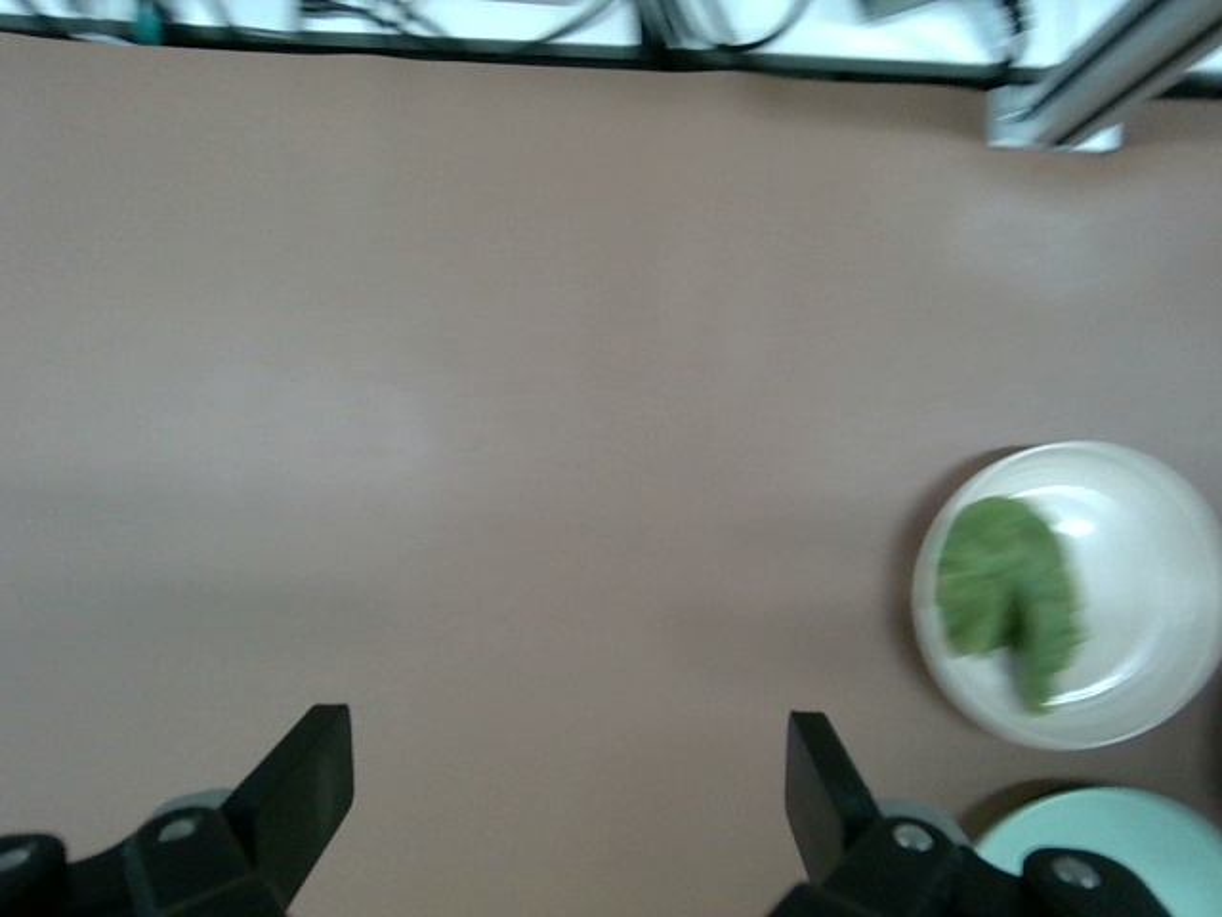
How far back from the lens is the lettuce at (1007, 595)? 475 millimeters.
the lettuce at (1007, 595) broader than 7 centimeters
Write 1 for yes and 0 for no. 1
